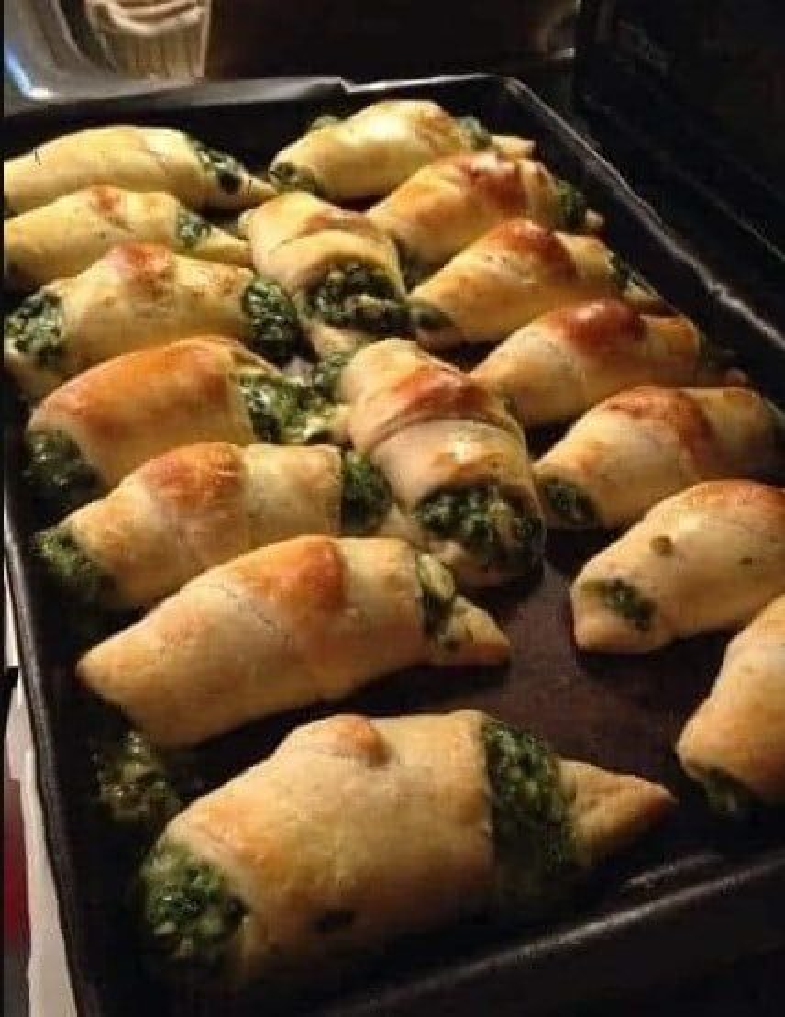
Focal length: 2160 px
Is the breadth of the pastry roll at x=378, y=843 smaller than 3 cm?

no

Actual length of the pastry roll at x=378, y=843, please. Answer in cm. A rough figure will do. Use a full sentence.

Tip to tip, the pastry roll at x=378, y=843 measures about 12 cm.

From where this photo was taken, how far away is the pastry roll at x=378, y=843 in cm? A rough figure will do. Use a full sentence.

In this image, the depth of the pastry roll at x=378, y=843 is roughly 48 cm.

